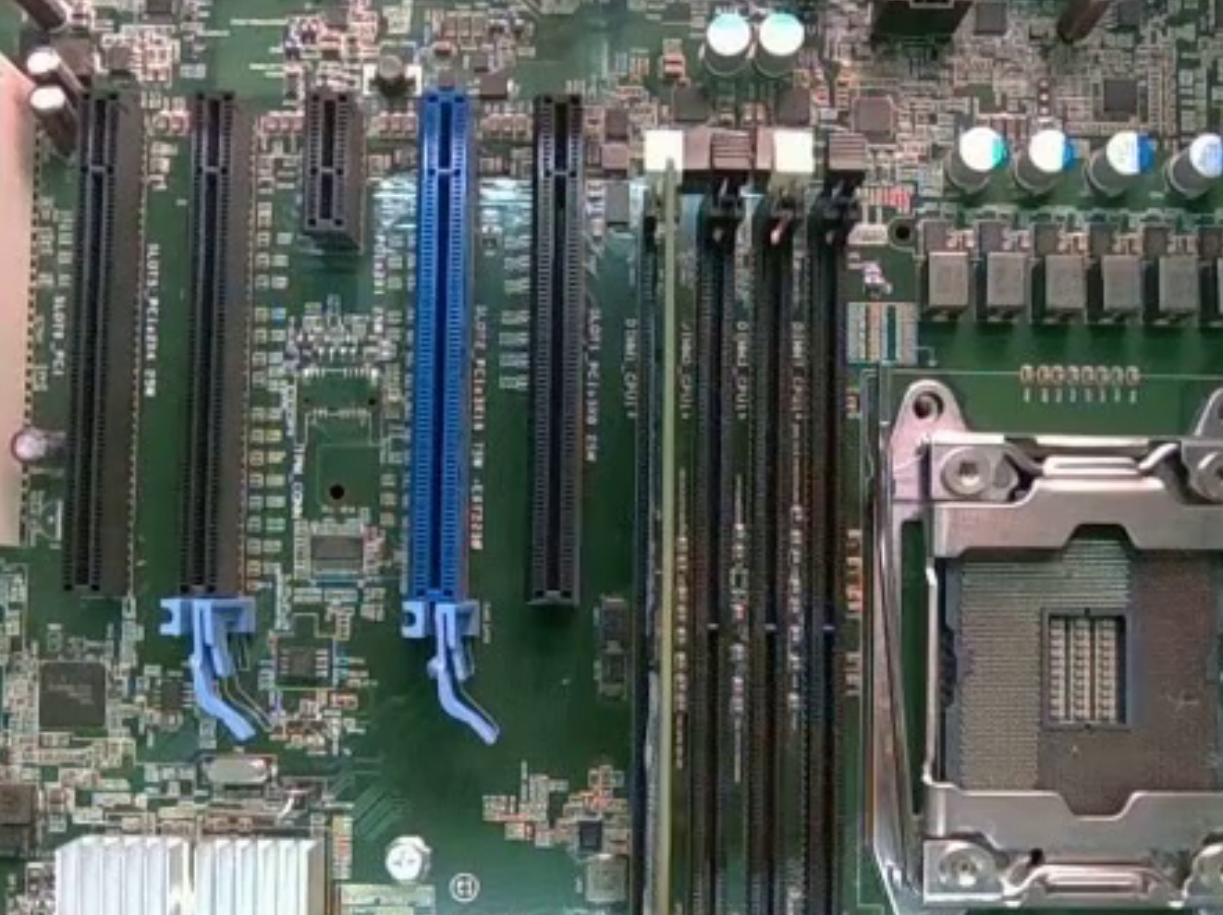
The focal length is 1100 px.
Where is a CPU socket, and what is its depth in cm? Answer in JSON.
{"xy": [1094, 725], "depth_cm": 19.4}
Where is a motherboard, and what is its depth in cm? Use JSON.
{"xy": [730, 422], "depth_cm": 19.7}
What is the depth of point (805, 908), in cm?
19.5
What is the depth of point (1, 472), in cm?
19.1
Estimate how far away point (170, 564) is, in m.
0.199
